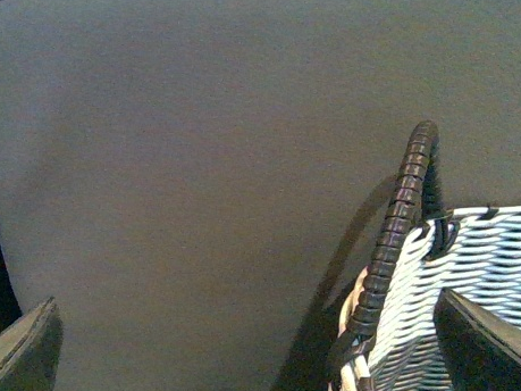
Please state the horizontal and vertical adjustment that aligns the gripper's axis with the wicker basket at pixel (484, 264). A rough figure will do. Move the gripper 20 cm right and 13 cm down.
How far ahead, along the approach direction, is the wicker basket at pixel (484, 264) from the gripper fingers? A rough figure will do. 18 cm from the fingertips.
